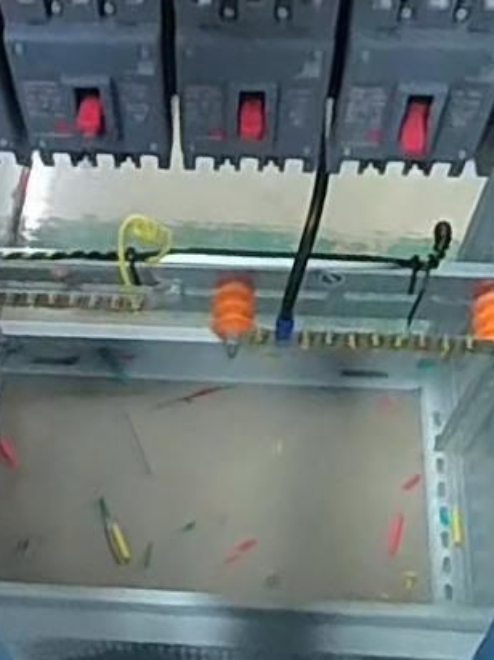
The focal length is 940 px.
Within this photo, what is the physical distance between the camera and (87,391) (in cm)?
115.6

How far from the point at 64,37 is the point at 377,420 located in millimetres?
776

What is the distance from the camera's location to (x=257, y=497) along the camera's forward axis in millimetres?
1092

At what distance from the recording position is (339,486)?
3.581ft

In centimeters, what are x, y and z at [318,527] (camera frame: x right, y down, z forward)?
(8.1, 22.6, 107.7)

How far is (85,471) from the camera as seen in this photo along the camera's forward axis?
43.08 inches

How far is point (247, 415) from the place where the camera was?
113.4cm

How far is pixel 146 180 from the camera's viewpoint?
1276mm

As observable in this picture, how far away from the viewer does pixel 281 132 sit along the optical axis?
0.490 m

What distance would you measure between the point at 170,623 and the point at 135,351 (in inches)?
16.79

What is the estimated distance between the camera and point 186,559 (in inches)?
41.98

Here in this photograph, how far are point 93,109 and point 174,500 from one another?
68.4 cm

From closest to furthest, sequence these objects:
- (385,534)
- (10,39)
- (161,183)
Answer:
(10,39) → (385,534) → (161,183)

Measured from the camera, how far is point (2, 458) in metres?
1.093

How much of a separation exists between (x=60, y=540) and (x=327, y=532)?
307mm

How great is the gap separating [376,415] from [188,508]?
25.1 cm

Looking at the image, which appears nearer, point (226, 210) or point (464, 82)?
point (464, 82)

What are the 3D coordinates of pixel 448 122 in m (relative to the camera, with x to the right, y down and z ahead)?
(0.101, -0.104, 0.481)

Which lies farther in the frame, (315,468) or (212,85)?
(315,468)

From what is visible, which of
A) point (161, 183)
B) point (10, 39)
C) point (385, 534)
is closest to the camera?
point (10, 39)

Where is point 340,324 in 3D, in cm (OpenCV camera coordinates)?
(7.3, -0.4, 73.8)

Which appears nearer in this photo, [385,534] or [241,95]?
[241,95]

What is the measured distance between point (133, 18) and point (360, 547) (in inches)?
29.82
